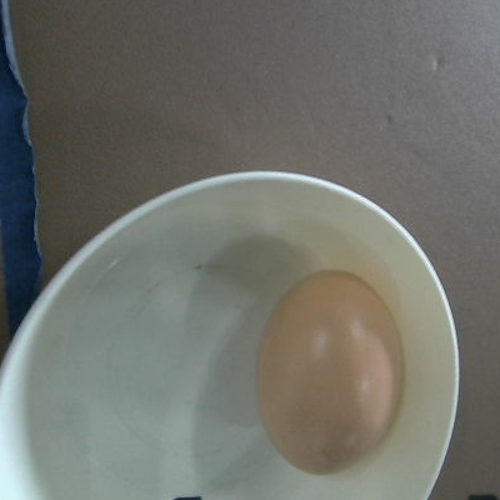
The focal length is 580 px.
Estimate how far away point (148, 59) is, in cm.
16.7
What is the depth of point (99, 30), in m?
0.160
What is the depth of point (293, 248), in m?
0.183
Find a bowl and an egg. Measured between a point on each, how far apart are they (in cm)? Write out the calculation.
Bowl: at (123, 401), depth ~ 16.8 cm
Egg: at (328, 380), depth ~ 16.0 cm
Offset in the image plane ~ 5.9 cm
Depth offset = 16.8 - 16.0 = 0.8 cm
Distance = sqrt(offset in the image plane**2 + depth offset**2) = sqrt(5.9**2 + 0.8**2) = 6.0 cm
